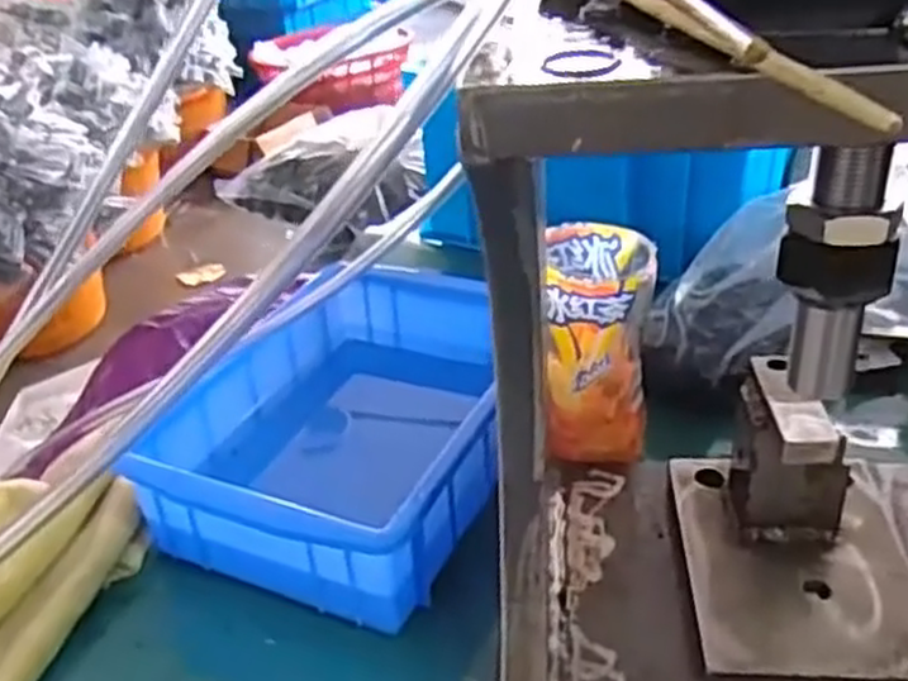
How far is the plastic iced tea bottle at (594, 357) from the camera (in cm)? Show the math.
Endpoints: (598, 222), (598, 463)
Real size ≈ 14.0 cm
Size in the image = 463 - 222 = 241 px
Focal length ≈ 930 px
Distance from the camera = focal length · real size / size in the image = 930 · 14.0 / 241 = 54.0 cm
